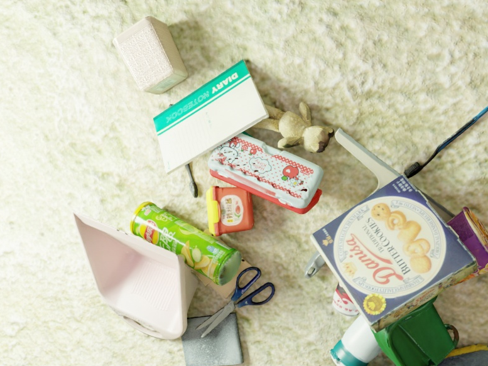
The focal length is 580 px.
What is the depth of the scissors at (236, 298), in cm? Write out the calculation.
Edges: (196, 328), (273, 285)
Physical size parallel to the image plane ≈ 16.4 cm
Size in the image = sqrt((273 - 196)^2 + (328 - 285)^2) = 88 px
Distance from the camera = focal length * physical size / size in the image = 580 * 16.4 / 88 = 108.1 cm
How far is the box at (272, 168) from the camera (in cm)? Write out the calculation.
Edges: (215, 149), (321, 195)
Physical size parallel to the image plane ≈ 19.9 cm
Size in the image = sqrt((321 - 215)^2 + (195 - 149)^2) = 116 px
Distance from the camera = focal length * physical size / size in the image = 580 * 19.9 / 116 = 99.5 cm
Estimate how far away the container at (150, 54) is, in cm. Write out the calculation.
Edges: (134, 24), (170, 88)
Physical size parallel to the image plane ≈ 13.8 cm
Size in the image = sqrt((170 - 134)^2 + (88 - 24)^2) = 73 px
Distance from the camera = focal length * physical size / size in the image = 580 * 13.8 / 73 = 109.6 cm
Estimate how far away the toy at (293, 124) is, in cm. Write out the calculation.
Edges: (253, 127), (330, 127)
Physical size parallel to the image plane ≈ 13.6 cm
Size in the image = 330 - 253 = 77 px
Distance from the camera = focal length * physical size / size in the image = 580 * 13.6 / 77 = 102.4 cm
